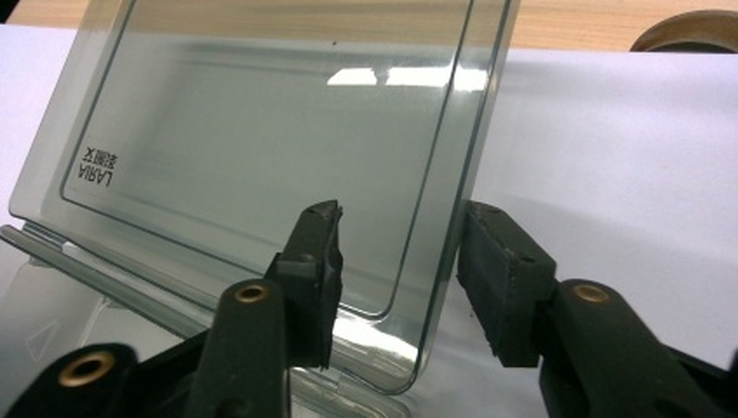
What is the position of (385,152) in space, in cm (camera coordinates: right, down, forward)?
(0.7, -2.1, 14.6)

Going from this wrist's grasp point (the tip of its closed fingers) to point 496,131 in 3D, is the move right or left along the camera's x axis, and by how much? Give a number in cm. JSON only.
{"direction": "right", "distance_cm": 3.8}

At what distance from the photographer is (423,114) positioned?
14.6cm

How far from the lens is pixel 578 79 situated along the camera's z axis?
133mm

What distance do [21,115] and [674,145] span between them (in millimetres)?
369

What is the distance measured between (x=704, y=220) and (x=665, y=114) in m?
0.036

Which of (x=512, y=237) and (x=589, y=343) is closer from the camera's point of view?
(x=589, y=343)

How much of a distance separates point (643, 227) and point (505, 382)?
0.203 ft

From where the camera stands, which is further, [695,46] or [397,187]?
[695,46]

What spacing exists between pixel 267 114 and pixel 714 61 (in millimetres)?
166

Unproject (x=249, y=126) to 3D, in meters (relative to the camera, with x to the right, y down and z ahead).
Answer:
(-0.055, -0.038, 0.177)

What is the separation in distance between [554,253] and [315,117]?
108 mm

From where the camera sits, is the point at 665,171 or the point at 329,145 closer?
the point at 665,171

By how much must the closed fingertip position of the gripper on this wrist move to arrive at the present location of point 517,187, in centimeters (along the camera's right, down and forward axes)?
(4.2, -1.4, 1.6)

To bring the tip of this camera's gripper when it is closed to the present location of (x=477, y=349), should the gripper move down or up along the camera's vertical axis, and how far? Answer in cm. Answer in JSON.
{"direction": "down", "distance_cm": 3.8}

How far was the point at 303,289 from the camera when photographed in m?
0.070

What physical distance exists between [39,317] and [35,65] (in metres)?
0.228

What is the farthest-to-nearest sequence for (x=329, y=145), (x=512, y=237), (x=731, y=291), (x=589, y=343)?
(x=329, y=145) → (x=731, y=291) → (x=512, y=237) → (x=589, y=343)

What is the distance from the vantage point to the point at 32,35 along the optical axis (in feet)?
0.965

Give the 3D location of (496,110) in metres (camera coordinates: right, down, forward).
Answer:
(0.048, -0.036, 0.140)

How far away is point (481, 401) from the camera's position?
0.372 feet

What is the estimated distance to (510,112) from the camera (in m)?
0.138

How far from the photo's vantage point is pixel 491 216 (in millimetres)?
91

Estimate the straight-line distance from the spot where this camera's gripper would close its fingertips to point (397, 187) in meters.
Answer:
0.023

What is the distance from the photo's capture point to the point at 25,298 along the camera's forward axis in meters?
0.144

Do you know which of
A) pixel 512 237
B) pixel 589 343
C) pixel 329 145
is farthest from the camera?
pixel 329 145

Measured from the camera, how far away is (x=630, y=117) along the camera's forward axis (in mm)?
123
